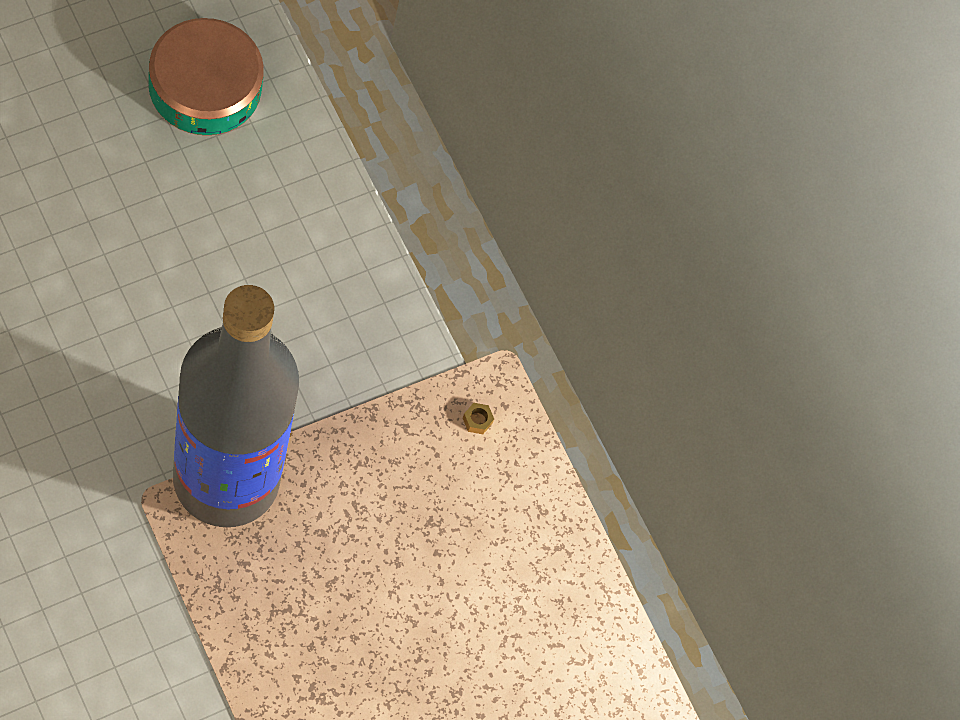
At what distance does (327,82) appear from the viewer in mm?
2818

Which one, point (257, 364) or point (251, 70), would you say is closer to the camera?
point (257, 364)

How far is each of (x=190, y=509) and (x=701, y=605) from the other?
1.014 meters

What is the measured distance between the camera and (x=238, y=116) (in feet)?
5.930

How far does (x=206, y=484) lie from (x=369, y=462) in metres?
0.150

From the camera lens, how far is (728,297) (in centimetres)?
222.1

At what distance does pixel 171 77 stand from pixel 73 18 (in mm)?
106

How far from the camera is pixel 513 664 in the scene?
5.573 ft

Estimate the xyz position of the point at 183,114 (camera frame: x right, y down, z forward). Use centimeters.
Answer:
(-21.9, -18.1, 179.3)

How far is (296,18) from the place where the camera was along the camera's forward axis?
9.332 ft

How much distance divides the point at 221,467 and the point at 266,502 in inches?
4.17

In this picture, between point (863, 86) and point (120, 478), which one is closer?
point (120, 478)

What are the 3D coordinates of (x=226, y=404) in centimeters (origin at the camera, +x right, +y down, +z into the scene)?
(-15.8, 2.8, 151.9)

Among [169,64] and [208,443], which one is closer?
[208,443]

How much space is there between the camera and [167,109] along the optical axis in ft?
5.907

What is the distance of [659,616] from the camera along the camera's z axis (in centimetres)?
262.8

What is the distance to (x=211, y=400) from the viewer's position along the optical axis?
59.90 inches
